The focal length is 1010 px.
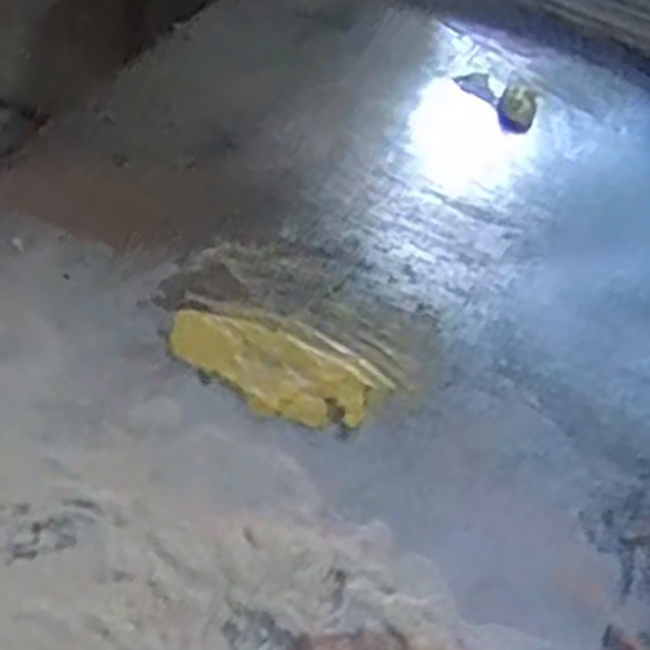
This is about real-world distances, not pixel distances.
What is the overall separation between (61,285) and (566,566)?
41.2cm

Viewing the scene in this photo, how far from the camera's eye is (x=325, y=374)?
718 mm

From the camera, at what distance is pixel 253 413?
0.70m

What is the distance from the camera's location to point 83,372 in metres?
0.70

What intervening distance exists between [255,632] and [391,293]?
29.4 centimetres

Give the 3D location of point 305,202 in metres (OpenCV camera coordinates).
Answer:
(-0.016, -0.099, 0.828)

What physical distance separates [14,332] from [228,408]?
0.17 meters

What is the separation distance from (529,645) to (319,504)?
0.514 feet

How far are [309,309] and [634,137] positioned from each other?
42.6 centimetres

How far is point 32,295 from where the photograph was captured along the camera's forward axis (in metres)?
0.74

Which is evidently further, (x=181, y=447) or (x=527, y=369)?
(x=527, y=369)

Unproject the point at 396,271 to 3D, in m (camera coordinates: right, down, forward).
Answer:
(0.055, -0.041, 0.794)

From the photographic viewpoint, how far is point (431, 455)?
0.69 meters

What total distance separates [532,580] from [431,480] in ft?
0.30

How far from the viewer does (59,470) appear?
2.118 feet

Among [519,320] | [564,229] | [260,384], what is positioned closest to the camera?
[260,384]

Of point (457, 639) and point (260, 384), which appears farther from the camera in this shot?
point (260, 384)

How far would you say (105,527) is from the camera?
0.62 metres

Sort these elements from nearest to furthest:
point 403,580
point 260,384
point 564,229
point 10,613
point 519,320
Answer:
point 10,613 < point 403,580 < point 260,384 < point 519,320 < point 564,229

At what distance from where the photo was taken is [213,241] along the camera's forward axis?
0.79 metres

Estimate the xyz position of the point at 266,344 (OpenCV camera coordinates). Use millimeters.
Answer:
(-43, 14, 732)

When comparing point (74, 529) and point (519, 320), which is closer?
point (74, 529)

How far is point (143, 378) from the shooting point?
70.4cm
